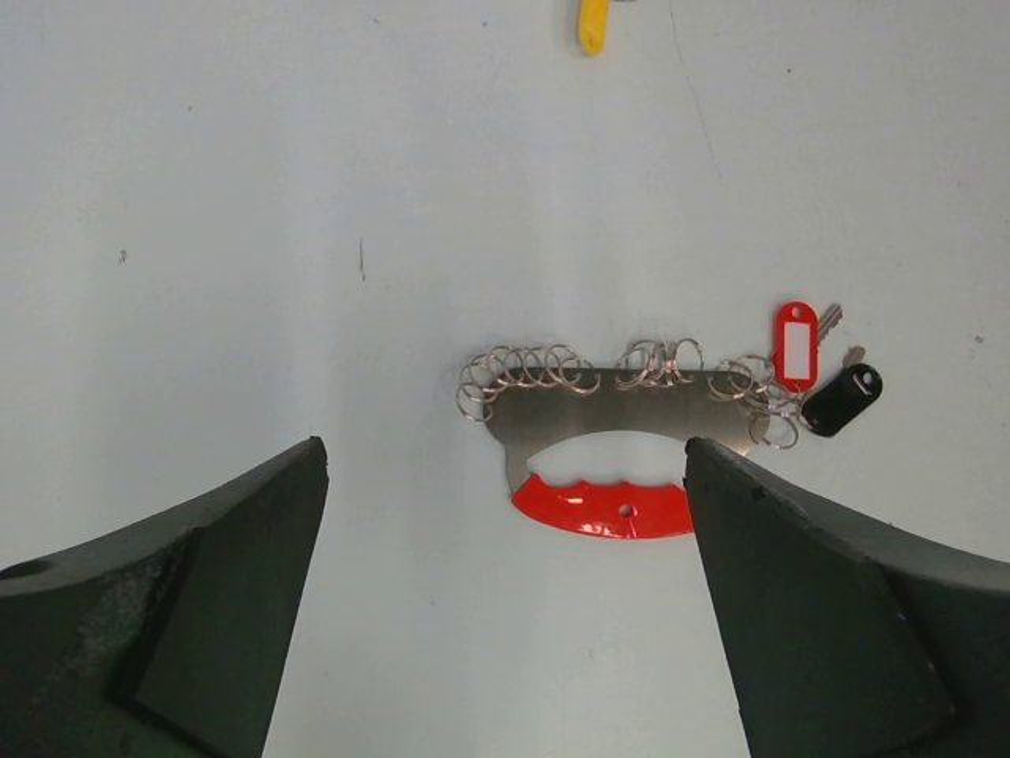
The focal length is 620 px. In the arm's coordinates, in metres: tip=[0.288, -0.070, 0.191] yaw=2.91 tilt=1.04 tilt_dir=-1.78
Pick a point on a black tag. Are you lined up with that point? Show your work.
Black tag: pixel (854, 390)
Where the gripper would land if it went straight down: (522, 472)
Offset right in the image ≈ 0.175 m
Offset up in the image ≈ 0.040 m
Image right, in the arm's axes = (cos(yaw), sin(yaw)) = (cos(2.91), sin(2.91)) = (-0.973, 0.230)
Image up, in the arm's axes = (-sin(yaw), cos(yaw)) = (-0.230, -0.973)
Move = offset right × image right + offset up × image up = 0.175 × (-0.973, 0.230) + 0.040 × (-0.230, -0.973) = (-0.179, 0.001) m
Target = tip + move = (0.288, -0.070) + (-0.179, 0.001) = (0.109, -0.069) m
Length of the move = √((-0.179)² + 0.001²) = 0.179 m
Lined up (within 0.02 m)? 0.179 ≥ 0.02, so no
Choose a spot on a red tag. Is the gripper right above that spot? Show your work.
Red tag: pixel (794, 359)
Where the gripper would land if it went straight down: (522, 472)
Offset right in the image ≈ 0.146 m
Offset up in the image ≈ 0.058 m
Image right, in the arm's axes = (cos(yaw), sin(yaw)) = (cos(2.91), sin(2.91)) = (-0.973, 0.230)
Image up, in the arm's axes = (-sin(yaw), cos(yaw)) = (-0.230, -0.973)
Move = offset right × image right + offset up × image up = 0.146 × (-0.973, 0.230) + 0.058 × (-0.230, -0.973) = (-0.155, -0.023) m
Target = tip + move = (0.288, -0.070) + (-0.155, -0.023) = (0.133, -0.093) m
Length of the move = √((-0.155)² + (-0.023)²) = 0.157 m
Lined up (within 0.02 m)? 0.157 ≥ 0.02, so no
